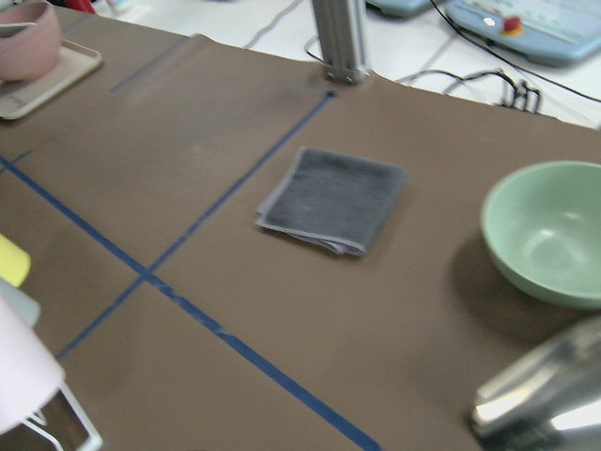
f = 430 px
<question>Does the point at (x=470, y=328) or the point at (x=422, y=69) sit farther from the camera?</question>
<answer>the point at (x=422, y=69)</answer>
<question>Where along the depth axis is the point at (x=411, y=214), counting from the camera? No need to be exact.</question>
<answer>44cm</answer>
<question>How much distance separates the camera from the point at (x=68, y=75)? No need to be exact.</question>
<answer>85cm</answer>
<question>Say the depth of the point at (x=210, y=325). No need to be exact.</question>
<answer>42cm</answer>
<question>How far back from the lens is the point at (x=37, y=225)? No need to be exact.</question>
<answer>58cm</answer>
<question>What's the as-the-crow-flies distance from the point at (x=37, y=225) to the point at (x=411, y=214)? No need to be exact.</question>
<answer>48cm</answer>
